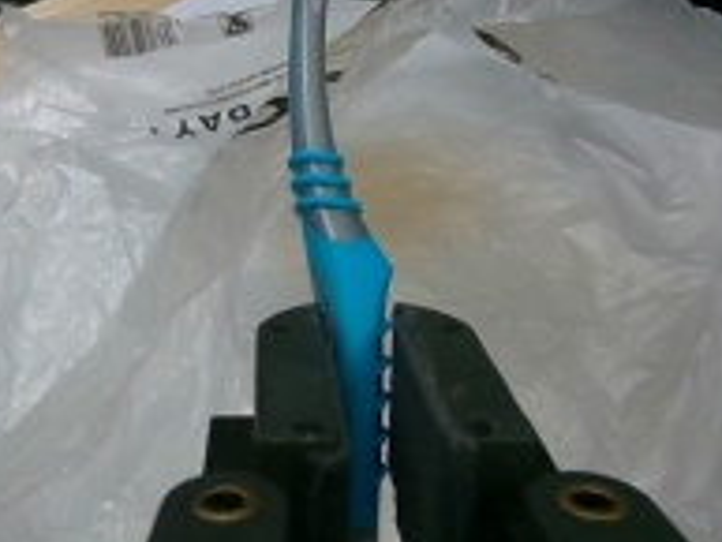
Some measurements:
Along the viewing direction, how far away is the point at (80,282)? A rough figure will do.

That's 33 centimetres.

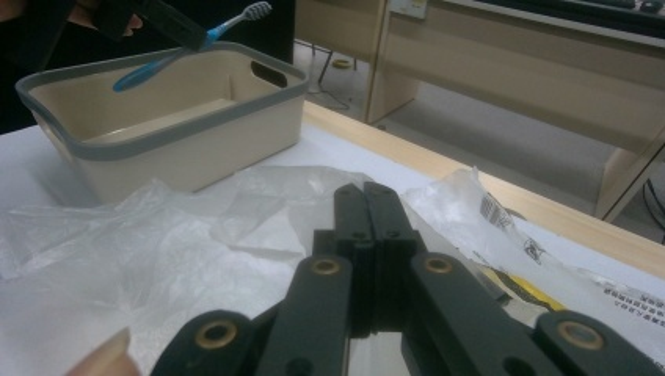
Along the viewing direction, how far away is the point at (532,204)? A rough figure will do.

That's 44 centimetres.

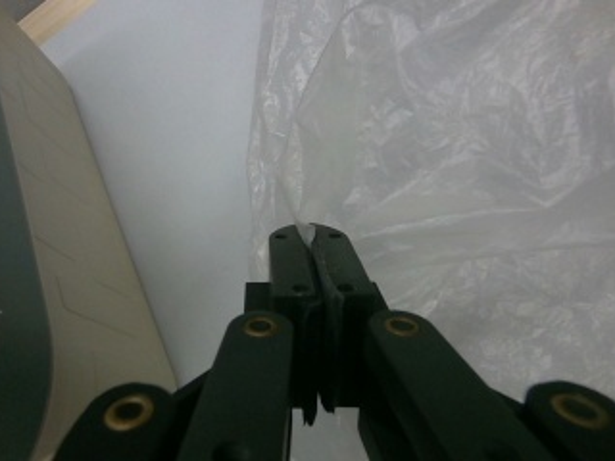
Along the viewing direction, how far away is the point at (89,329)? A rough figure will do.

That's 11 centimetres.

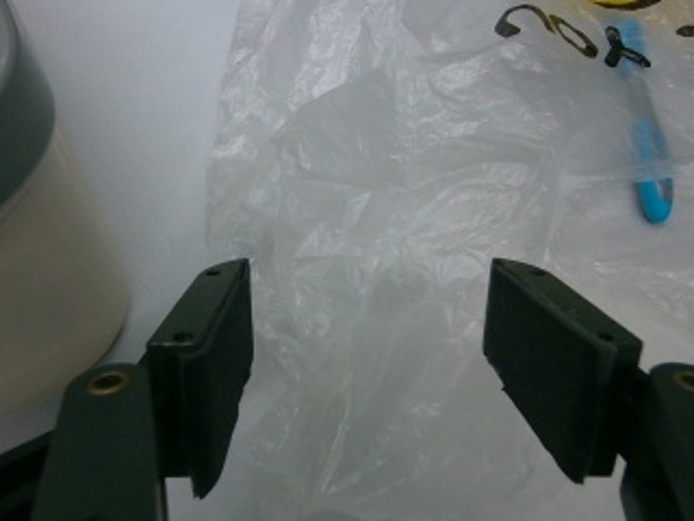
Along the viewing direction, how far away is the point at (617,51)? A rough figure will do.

That's 23 centimetres.

